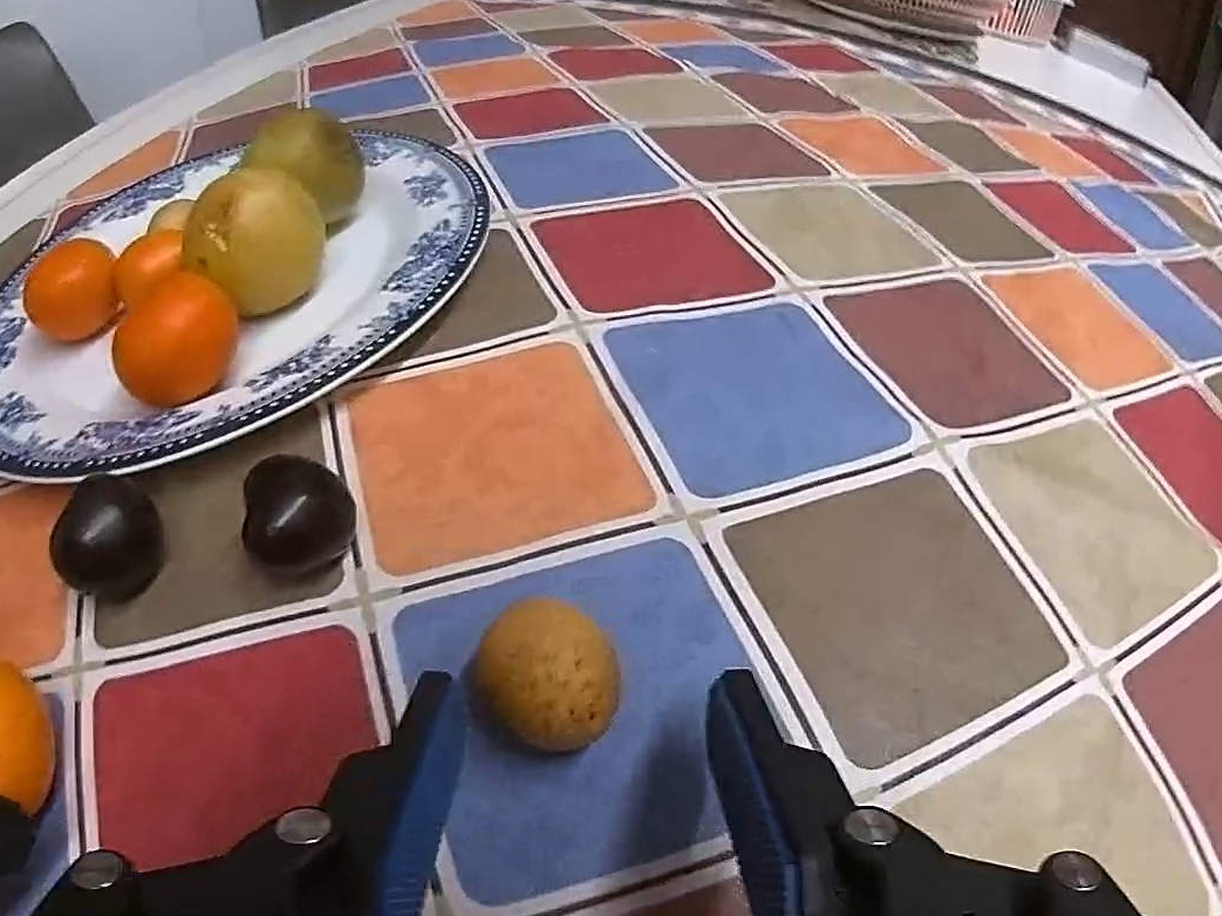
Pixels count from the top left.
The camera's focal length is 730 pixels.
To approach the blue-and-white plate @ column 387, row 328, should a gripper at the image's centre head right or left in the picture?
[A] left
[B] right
[A]
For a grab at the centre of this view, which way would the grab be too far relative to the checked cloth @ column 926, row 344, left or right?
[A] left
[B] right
[A]
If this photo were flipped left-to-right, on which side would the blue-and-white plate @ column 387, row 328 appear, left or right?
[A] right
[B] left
[A]
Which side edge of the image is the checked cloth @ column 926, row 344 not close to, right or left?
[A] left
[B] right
[A]
